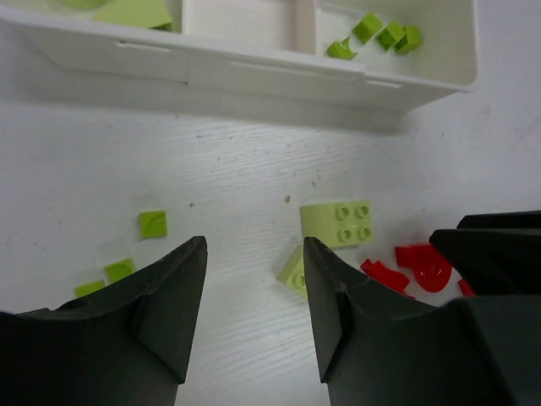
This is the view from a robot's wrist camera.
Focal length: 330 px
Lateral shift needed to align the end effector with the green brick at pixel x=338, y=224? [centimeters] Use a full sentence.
The horizontal offset in the image from the tool tip to the green brick at pixel x=338, y=224 is 5.3 cm right.
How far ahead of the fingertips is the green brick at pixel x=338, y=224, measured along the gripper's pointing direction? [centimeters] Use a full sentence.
The axial distance from the jaws to the green brick at pixel x=338, y=224 is 5.9 cm.
